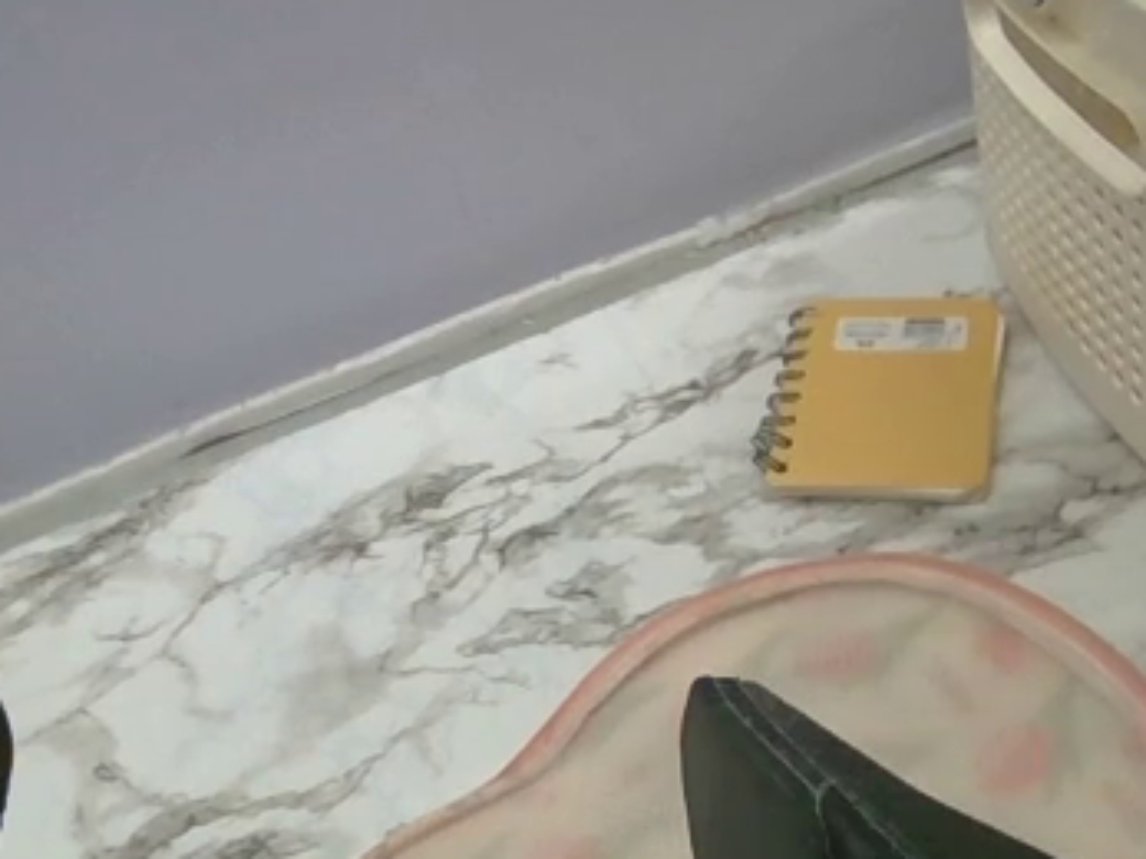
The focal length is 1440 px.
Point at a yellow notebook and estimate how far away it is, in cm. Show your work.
Position in the image: (890, 371)
Edges: (774, 398), (995, 398)
Span in pixels = 995 − 774 = 221 px
Real span ≈ 8.3 cm
Depth = focal length × real span / span in pixels = 1440 × 8.3 / 221 = 54.1 cm
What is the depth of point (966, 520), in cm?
51.7
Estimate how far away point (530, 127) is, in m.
0.646
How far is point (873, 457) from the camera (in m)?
0.540
